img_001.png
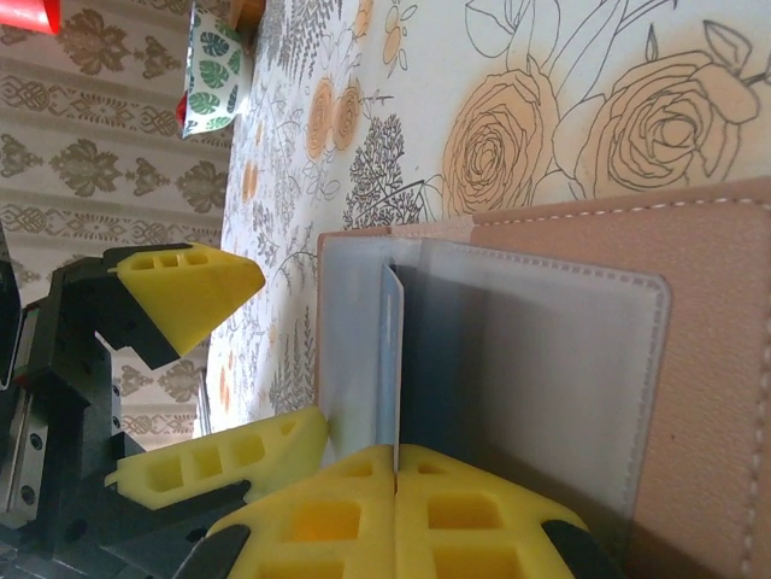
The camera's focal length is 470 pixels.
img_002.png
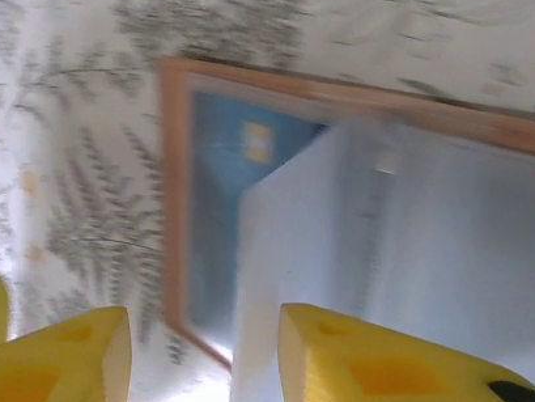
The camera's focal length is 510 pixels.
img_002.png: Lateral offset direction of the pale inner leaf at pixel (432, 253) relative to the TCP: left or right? Right
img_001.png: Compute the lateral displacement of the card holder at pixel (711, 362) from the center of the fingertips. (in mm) Right by 39 mm
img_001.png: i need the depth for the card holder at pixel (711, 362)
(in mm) Approximately 58 mm
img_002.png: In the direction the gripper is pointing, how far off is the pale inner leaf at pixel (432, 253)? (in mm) Approximately 28 mm
